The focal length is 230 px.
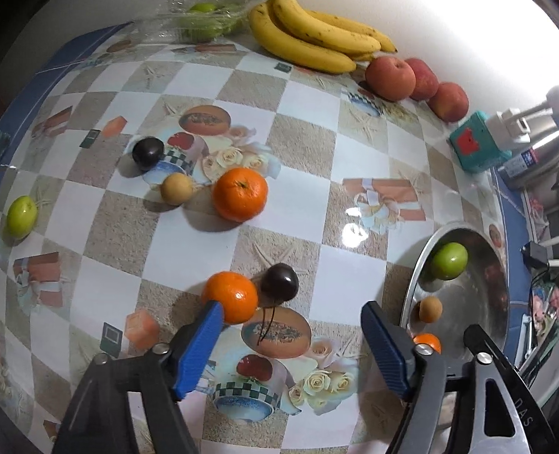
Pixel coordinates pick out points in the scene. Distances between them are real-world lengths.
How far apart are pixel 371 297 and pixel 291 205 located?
10.6cm

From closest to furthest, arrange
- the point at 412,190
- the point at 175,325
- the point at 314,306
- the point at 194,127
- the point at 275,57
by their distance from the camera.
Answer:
the point at 175,325 → the point at 314,306 → the point at 194,127 → the point at 412,190 → the point at 275,57

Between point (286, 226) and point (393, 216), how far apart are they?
0.111 metres

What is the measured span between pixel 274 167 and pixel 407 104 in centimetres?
26.6

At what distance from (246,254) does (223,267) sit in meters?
0.020

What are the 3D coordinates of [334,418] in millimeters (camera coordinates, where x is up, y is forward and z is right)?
(-163, 140, 45)

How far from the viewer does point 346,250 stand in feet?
0.614

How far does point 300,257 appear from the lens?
0.584 feet

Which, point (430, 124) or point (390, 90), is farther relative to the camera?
point (430, 124)

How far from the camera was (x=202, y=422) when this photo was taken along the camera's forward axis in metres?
0.121

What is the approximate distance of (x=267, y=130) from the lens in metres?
0.207

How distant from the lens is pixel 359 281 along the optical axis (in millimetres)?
182

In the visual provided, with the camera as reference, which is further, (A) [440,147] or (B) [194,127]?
(A) [440,147]

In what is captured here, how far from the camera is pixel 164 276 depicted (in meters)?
0.153

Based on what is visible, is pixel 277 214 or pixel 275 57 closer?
pixel 277 214

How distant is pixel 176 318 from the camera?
145mm

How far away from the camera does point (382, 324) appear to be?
0.262ft

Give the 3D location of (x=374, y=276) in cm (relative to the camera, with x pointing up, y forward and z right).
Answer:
(-4.3, 18.6, 8.4)

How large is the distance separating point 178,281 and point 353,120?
0.243 m

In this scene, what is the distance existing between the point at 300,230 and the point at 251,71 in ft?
0.669

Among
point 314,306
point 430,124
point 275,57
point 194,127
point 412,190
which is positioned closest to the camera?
point 314,306

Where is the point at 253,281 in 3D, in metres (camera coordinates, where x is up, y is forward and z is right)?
(-0.041, 0.166, -0.019)

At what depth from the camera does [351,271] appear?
0.600 ft
